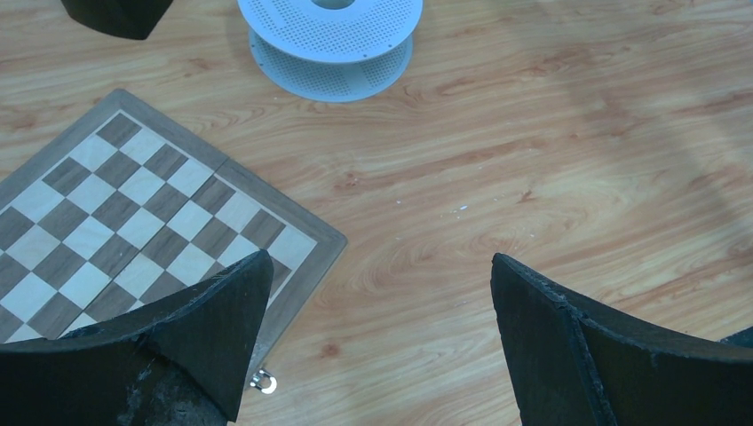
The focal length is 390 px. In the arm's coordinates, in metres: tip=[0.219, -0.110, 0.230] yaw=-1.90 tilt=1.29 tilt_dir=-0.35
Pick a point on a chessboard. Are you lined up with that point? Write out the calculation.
Chessboard: pixel (134, 212)
Going straight down, the gripper lands at: (358, 328)
Offset right in the image ≈ -0.207 m
Offset up in the image ≈ 0.093 m
Image right, in the arm's axes = (cos(yaw), sin(yaw)) = (cos(-1.90), sin(-1.90)) = (-0.323, -0.946)
Image up, in the arm's axes = (-sin(yaw), cos(yaw)) = (0.946, -0.323)
Move = offset right * image right + offset up * image up = -0.207 * (-0.323, -0.946) + 0.093 * (0.946, -0.323) = (0.155, 0.166) m
Goal = tip + move = (0.219, -0.110) + (0.155, 0.166) = (0.374, 0.056) m
Distance to move = sqrt(0.155^2 + 0.166^2) = 0.227 m
Lined up (within 0.02 m)? 0.227 >= 0.02, so no
